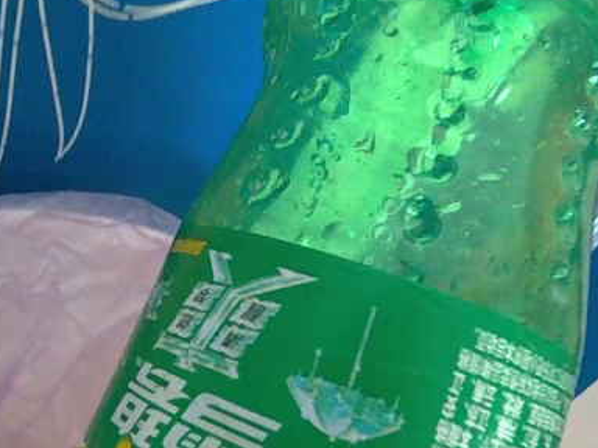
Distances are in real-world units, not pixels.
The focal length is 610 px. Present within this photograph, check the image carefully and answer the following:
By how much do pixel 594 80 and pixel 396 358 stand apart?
45mm

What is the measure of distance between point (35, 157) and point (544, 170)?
0.250 m

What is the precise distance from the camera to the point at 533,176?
7.3 cm

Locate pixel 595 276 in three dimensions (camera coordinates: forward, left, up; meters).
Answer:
(0.633, -0.307, -0.054)

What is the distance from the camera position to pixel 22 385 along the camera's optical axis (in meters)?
0.303

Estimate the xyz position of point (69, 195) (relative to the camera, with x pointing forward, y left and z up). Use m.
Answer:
(0.280, 0.105, 0.013)

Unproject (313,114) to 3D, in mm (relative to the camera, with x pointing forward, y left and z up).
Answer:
(75, -2, 13)

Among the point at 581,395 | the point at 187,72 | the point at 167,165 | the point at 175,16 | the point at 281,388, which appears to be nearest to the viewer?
the point at 281,388

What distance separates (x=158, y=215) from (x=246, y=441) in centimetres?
24.9

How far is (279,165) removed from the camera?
7.4cm

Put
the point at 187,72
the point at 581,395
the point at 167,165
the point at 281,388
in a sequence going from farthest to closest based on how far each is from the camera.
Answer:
the point at 581,395 → the point at 167,165 → the point at 187,72 → the point at 281,388

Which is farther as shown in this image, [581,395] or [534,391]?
[581,395]

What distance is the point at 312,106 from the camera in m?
0.076

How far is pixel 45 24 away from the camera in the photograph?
9.34 inches

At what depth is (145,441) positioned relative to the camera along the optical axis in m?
0.066

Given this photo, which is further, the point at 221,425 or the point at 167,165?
the point at 167,165

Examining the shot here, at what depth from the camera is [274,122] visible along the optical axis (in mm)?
78

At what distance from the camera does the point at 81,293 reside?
285 mm

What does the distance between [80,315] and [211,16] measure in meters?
0.152

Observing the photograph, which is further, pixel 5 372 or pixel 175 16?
pixel 5 372

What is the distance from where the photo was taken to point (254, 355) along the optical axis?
65 mm

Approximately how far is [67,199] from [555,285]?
241 mm
